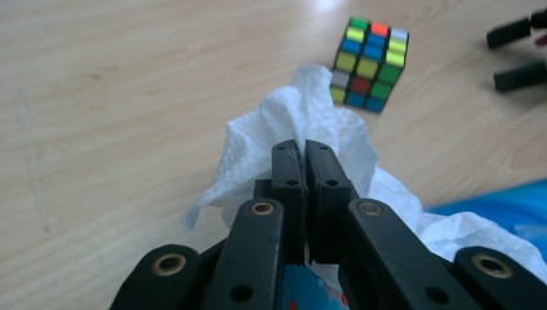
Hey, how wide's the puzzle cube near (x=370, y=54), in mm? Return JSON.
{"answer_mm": 53}
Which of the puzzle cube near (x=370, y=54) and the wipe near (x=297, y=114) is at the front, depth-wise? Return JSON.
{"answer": "wipe"}
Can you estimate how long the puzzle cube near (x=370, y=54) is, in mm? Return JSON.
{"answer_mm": 76}
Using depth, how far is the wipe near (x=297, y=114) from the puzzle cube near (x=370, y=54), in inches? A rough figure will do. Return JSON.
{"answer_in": 6}
